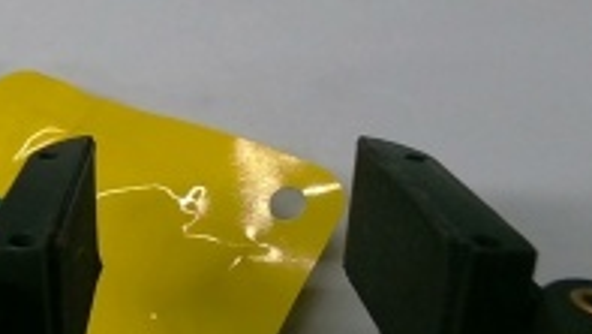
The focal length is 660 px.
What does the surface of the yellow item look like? It is smooth and glossy, with bright streaks and squiggles of reflected light.
Now determine: the point at (311, 209) or the point at (503, 278), which is farther from the camera? the point at (311, 209)
Not the pixel distance, the real one: how far is the point @ (163, 257) from the point at (311, 209) (cm)? 3.1 cm
Given the point at (338, 13) and the point @ (163, 257), return the one closer to the camera. the point @ (163, 257)
Depth reading at the point at (554, 37) (cm)? 16.1 cm
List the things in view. yellow flat item, black gripper fingers, grey surface
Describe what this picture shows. A shiny yellow flat item with a rounded corner and a round hole lies on a plain grey surface, seen between the two black fingers of a gripper.
